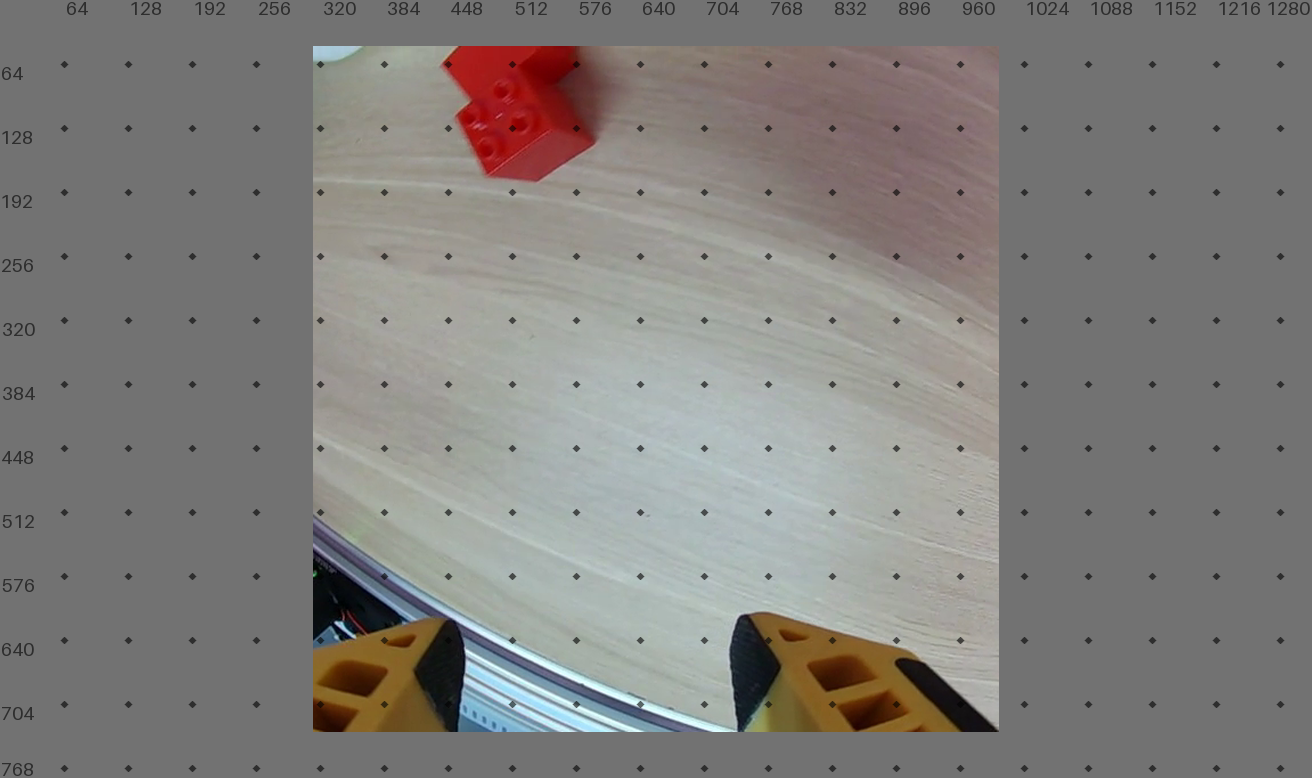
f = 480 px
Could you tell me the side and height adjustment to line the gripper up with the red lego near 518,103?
Left by 1.1 inches / up by 4.5 inches

